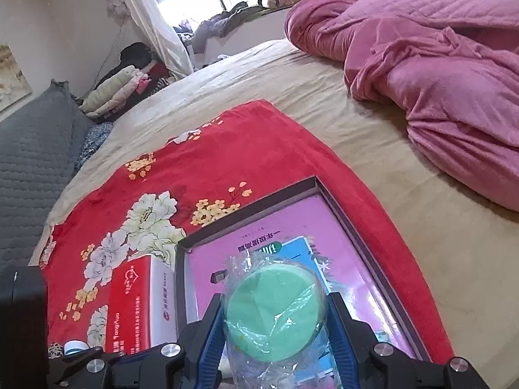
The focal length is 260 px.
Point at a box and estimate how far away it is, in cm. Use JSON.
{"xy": [142, 313], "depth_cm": 23.9}
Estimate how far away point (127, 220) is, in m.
0.518
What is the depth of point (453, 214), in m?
0.278
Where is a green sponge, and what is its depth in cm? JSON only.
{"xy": [275, 309], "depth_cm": 9.7}
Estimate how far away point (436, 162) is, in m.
0.320
